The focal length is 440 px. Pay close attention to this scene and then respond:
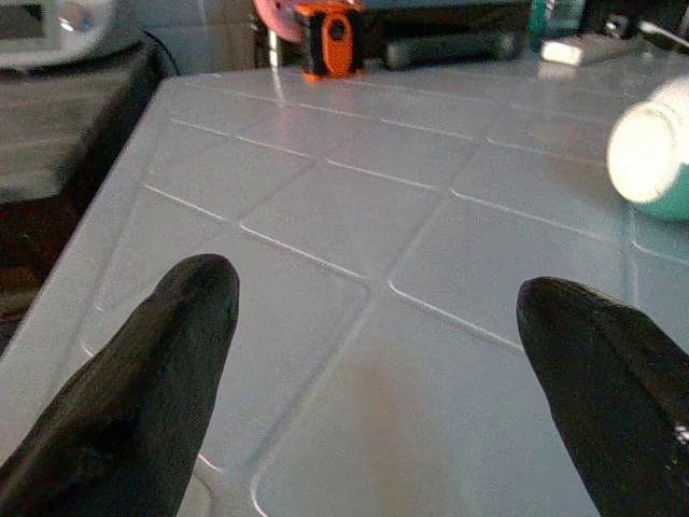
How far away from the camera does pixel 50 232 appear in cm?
36.1

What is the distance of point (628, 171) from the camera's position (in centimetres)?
24.7

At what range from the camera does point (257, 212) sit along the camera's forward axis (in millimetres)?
276

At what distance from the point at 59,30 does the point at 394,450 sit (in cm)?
72.2

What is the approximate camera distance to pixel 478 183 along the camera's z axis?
0.299m

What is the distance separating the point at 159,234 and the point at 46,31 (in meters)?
0.543

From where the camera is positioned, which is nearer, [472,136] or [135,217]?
[135,217]

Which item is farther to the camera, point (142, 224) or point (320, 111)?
point (320, 111)

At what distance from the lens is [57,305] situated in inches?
8.13

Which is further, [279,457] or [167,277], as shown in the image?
[279,457]

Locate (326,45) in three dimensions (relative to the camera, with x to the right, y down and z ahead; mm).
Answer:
(-26, -257, 527)

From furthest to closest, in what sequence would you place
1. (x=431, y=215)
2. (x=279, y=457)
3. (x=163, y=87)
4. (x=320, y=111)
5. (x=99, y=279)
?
1. (x=163, y=87)
2. (x=320, y=111)
3. (x=431, y=215)
4. (x=99, y=279)
5. (x=279, y=457)

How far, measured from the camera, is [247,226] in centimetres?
26.2

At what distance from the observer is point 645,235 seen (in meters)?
0.242

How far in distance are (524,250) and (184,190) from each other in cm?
22.5

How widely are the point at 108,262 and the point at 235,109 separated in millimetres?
277

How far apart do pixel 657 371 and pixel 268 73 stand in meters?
0.608

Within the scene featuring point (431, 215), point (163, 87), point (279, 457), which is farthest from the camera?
point (163, 87)

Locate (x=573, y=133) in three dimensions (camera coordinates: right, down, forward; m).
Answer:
(0.194, -0.108, 0.375)

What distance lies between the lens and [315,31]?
0.521 meters

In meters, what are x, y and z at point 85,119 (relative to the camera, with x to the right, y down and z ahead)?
(-0.268, -0.142, 0.443)

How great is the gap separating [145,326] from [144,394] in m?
0.014

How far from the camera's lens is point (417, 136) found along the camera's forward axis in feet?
1.242
